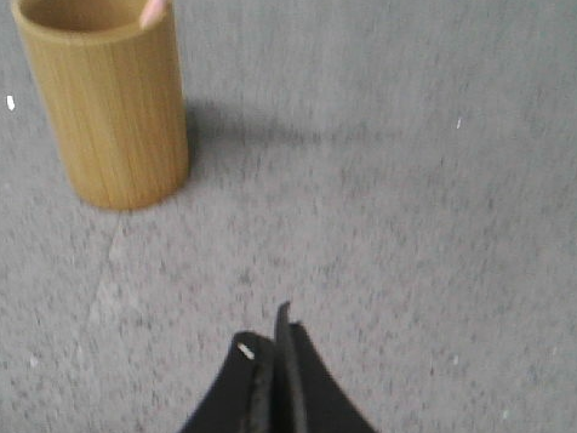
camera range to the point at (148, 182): 36.7 cm
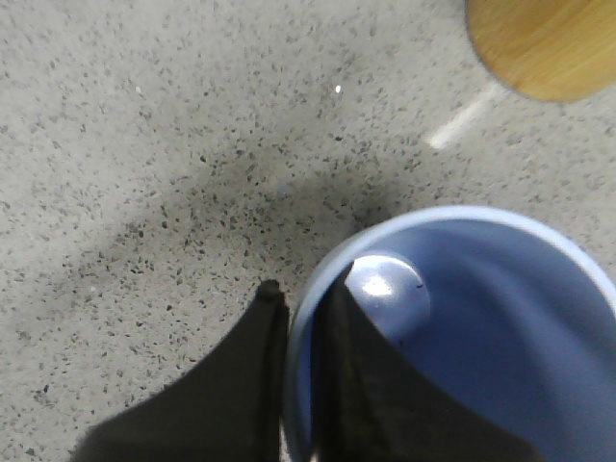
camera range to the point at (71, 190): 20.7 cm
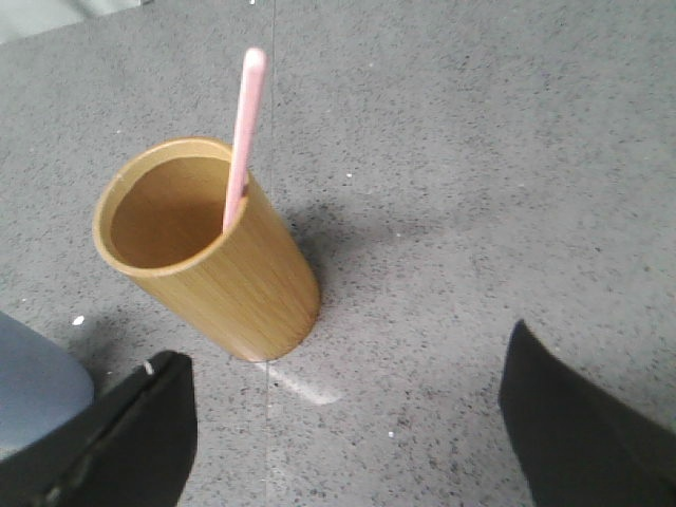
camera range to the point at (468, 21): 45.6 cm
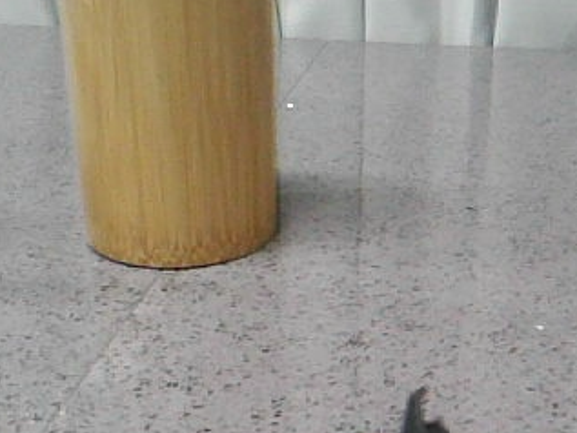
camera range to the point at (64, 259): 37.8 cm
